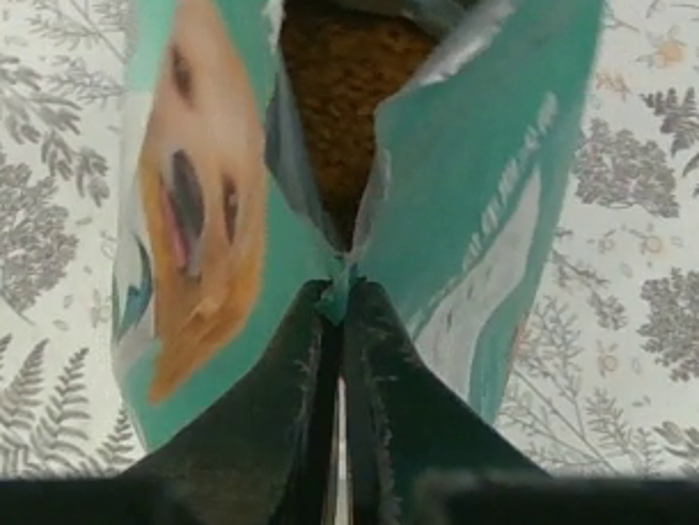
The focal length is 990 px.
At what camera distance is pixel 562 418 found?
0.51 metres

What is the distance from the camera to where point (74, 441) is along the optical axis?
480 millimetres

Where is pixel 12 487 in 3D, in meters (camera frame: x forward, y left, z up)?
(0.035, 0.012, -0.008)

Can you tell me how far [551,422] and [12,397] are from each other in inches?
10.46

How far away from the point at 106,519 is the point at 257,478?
4.5 centimetres

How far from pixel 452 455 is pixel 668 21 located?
55.7 cm

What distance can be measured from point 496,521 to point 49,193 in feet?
1.66

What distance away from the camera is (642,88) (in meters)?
0.57

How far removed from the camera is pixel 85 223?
1.668 ft

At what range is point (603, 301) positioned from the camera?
53.2 centimetres

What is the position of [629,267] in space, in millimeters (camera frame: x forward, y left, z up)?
(539, -151, -2)

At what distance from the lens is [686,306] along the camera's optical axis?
0.54 metres

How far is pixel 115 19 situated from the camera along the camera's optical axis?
541 mm

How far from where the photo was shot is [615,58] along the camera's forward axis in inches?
22.56

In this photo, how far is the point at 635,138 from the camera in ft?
1.84

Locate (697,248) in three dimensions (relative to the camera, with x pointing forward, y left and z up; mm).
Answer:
(547, -192, 8)
